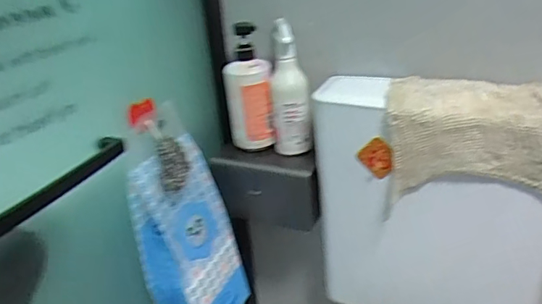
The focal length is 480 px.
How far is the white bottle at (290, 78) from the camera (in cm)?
85.5
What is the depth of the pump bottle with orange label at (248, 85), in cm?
86.0
